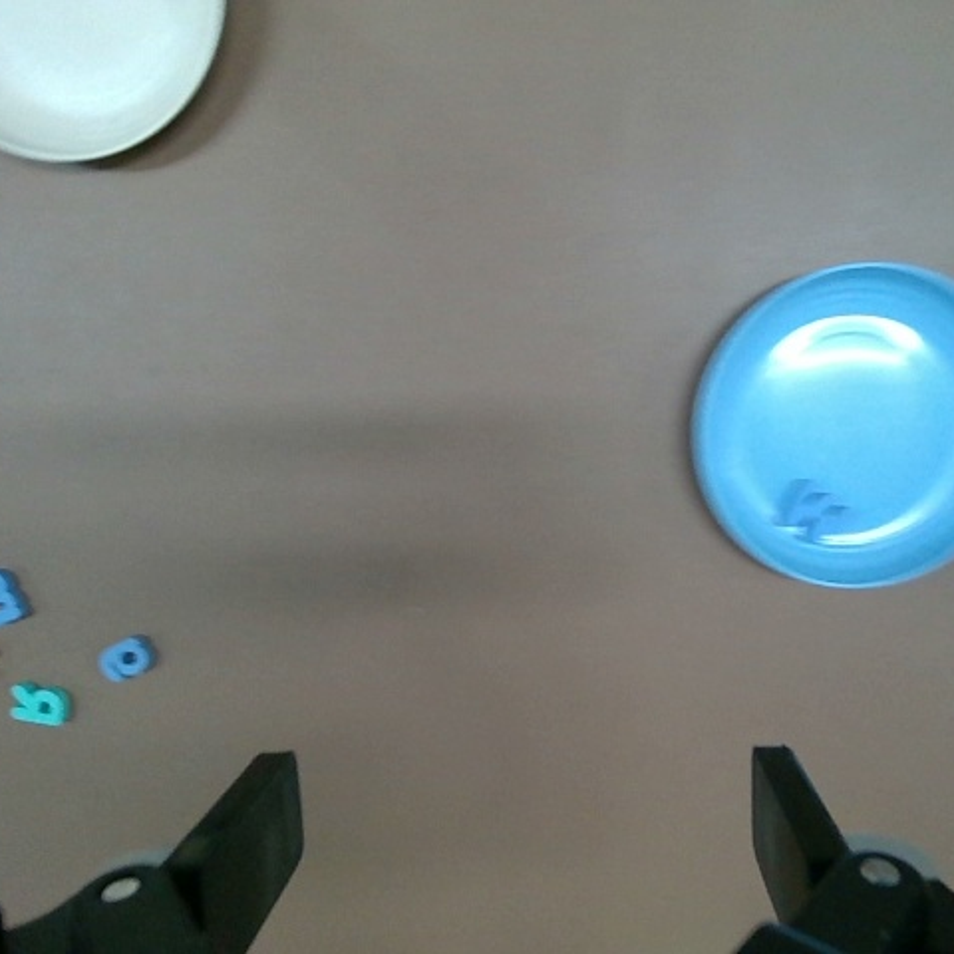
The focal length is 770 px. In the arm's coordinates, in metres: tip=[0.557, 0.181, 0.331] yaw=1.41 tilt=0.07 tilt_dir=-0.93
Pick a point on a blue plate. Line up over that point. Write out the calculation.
Blue plate: at (865, 428)
Where the gripper would land: (583, 484)
Offset right in the image ~ 0.178 m
Offset up in the image ~ 0.036 m
Image right, in the arm's axes = (cos(yaw), sin(yaw)) = (cos(1.41), sin(1.41)) = (0.160, 0.987)
Image up, in the arm's axes = (-sin(yaw), cos(yaw)) = (-0.987, 0.160)
Move = offset right * image right + offset up * image up = 0.178 * (0.160, 0.987) + 0.036 * (-0.987, 0.160) = (-0.007, 0.181) m
New position = tip + move = (0.557, 0.181) + (-0.007, 0.181) = (0.550, 0.362) m
Length of the move = sqrt((-0.007)**2 + 0.181**2) = 0.181 m
Already lined up (within 0.02 m)? 0.181 >= 0.02, so no
